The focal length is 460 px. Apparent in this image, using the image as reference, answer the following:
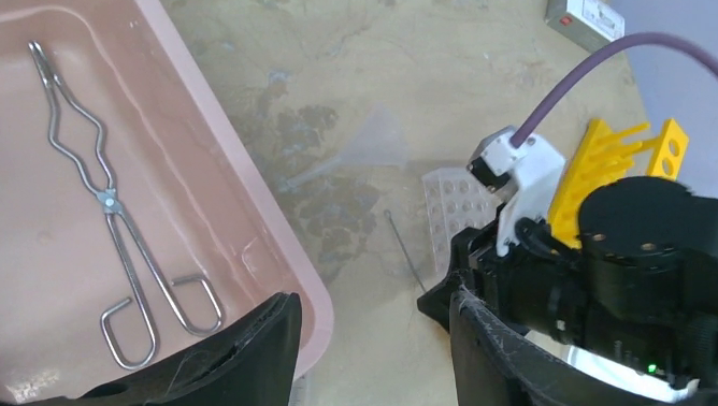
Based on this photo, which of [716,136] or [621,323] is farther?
[716,136]

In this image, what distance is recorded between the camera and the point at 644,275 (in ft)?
0.659

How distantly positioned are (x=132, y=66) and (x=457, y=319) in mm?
268

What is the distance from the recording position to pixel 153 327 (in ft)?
1.127

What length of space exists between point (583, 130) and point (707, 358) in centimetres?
44.2

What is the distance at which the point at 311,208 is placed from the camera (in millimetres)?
415

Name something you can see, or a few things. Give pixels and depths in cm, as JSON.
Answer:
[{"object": "metal scissor-tongs", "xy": [109, 192], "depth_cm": 35.1}]

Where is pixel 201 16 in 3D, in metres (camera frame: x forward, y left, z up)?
(0.411, 0.132, 0.158)

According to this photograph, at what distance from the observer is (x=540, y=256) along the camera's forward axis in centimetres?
29.6

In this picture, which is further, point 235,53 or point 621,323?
point 235,53

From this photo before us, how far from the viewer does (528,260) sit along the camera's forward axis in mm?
297

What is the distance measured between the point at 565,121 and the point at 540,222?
1.107 ft

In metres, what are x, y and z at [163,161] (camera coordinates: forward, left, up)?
(0.350, 0.141, 0.030)

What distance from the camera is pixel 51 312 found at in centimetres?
32.3

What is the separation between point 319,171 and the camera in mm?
426

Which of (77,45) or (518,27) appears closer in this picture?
(77,45)

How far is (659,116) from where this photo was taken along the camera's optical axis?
2.193 ft

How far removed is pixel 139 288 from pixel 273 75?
21.1cm
